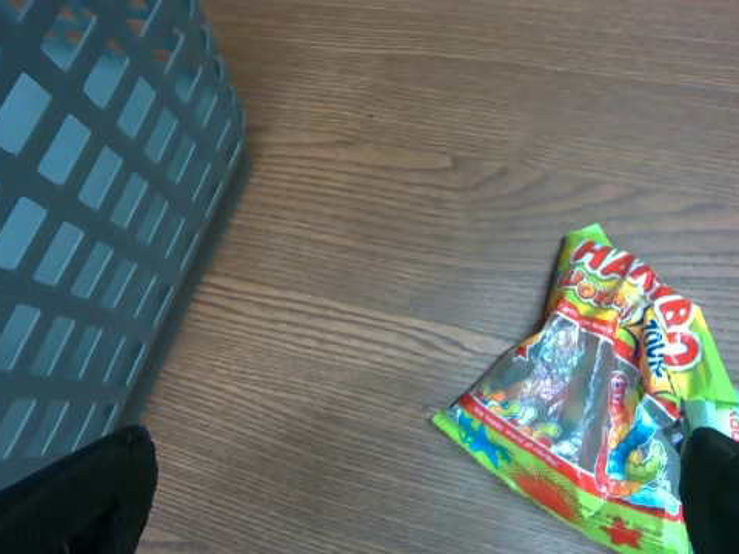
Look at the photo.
Moving forward 33 centimetres along where it's aimed, does the hand stay short of the grey basket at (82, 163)?
No.
lateral delta fingertips to the grey basket
Reply in plain English.
To be in line with the grey basket, the fingertips should slide 13.5 centimetres to the left.
Depth reading at the candy bag at (565, 420)? Reply in plain English.
From the lens, the candy bag at (565, 420) is about 26.7 centimetres away.
how far left or right do the fingers have to go to be in line with the candy bag at (565, 420)
Reply in plain English.
Laterally, the candy bag at (565, 420) lies away from the gripper tips by 8.2 centimetres to the right.
Point the gripper at the grey basket: going by the camera picture, up or down? Reply in plain English.
As shown by the wrist cam, the gripper reaches the grey basket in aim by moving up.
